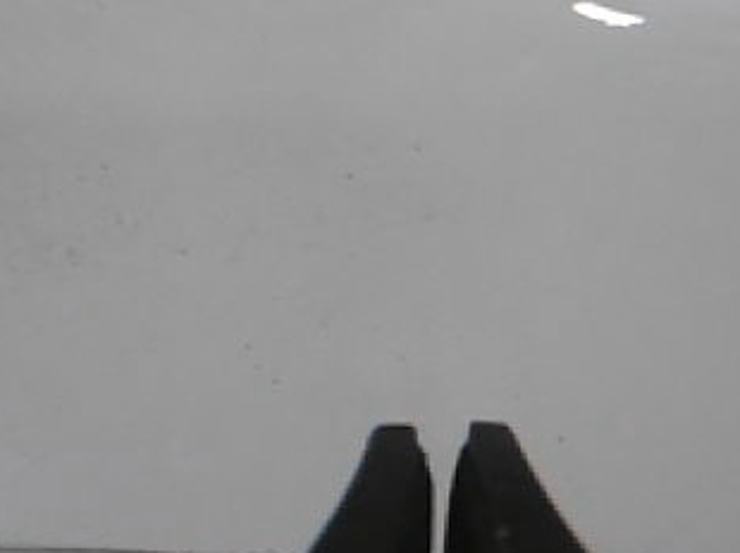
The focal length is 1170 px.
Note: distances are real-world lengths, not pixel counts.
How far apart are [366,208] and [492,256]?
0.019m

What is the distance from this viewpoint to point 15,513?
0.519ft

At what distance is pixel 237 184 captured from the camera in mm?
162

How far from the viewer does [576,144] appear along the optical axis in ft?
0.538

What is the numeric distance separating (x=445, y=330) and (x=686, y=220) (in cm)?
3.8

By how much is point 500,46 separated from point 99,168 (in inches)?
2.29

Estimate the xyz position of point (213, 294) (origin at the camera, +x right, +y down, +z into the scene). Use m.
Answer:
(-0.021, 0.002, 0.161)

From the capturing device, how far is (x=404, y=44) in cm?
16.4

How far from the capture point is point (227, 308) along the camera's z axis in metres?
0.160

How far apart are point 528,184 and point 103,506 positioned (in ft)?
0.232

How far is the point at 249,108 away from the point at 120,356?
0.038 meters

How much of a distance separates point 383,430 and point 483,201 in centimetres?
6.1

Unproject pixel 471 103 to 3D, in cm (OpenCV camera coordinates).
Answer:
(1.4, -2.4, 16.3)

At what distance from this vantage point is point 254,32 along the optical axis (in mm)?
165

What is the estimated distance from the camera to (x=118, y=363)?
0.160 metres

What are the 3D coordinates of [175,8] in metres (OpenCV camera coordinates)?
(-0.028, -0.038, 0.166)

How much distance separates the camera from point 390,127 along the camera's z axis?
0.534 feet

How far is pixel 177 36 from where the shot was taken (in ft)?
0.543
